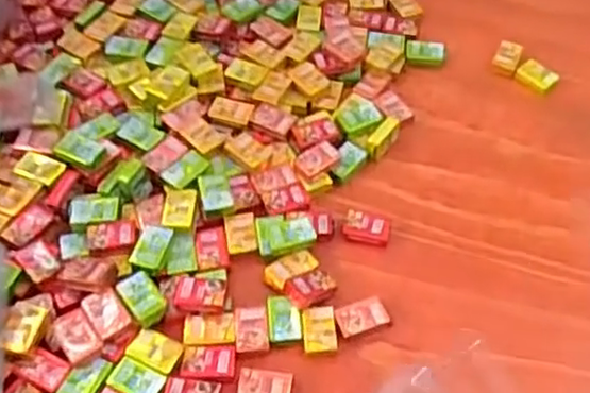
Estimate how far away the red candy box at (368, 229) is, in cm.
40.3
